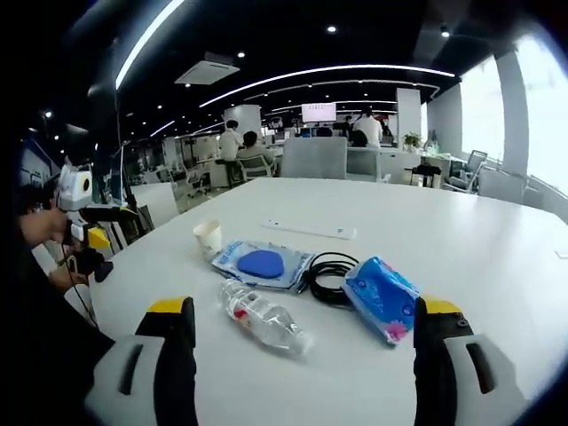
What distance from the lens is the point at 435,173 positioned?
7.140 feet

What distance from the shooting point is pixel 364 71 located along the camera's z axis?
11.138 feet

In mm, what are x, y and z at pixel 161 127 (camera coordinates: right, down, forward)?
(-4496, -2909, 4336)

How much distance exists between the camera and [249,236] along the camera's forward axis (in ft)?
1.77

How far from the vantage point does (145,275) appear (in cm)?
36.6

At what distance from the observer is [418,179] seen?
8.389 ft

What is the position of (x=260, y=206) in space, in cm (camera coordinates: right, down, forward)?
(-16.5, -4.4, 76.0)

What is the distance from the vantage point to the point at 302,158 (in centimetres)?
126.7

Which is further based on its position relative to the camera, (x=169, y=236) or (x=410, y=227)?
(x=169, y=236)

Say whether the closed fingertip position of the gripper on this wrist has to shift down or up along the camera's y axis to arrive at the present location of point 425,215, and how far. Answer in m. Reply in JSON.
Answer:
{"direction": "up", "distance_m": 0.062}

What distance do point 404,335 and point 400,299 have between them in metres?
0.06

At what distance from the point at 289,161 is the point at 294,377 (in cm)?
128.3

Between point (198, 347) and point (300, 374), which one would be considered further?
point (198, 347)

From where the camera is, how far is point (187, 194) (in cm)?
416.2

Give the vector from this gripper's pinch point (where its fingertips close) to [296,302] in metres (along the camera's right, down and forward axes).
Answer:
(-0.018, 0.096, 0.184)

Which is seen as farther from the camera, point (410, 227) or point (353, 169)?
point (353, 169)

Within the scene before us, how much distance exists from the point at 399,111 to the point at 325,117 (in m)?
2.81

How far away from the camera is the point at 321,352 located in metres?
0.22

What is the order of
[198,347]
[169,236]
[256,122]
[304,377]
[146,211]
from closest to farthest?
[304,377]
[198,347]
[169,236]
[146,211]
[256,122]

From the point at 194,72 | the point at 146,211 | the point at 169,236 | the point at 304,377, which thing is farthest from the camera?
the point at 194,72

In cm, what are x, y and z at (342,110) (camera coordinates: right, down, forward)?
(129.8, -336.2, 516.5)

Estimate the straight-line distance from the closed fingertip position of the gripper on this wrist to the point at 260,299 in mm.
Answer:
158

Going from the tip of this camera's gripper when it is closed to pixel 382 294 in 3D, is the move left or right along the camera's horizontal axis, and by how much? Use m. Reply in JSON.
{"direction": "right", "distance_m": 0.110}

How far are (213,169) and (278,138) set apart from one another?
190.6 centimetres

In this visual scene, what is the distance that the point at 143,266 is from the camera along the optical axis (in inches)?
15.77

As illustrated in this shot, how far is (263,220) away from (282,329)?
446 millimetres

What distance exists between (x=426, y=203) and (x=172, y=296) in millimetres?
911
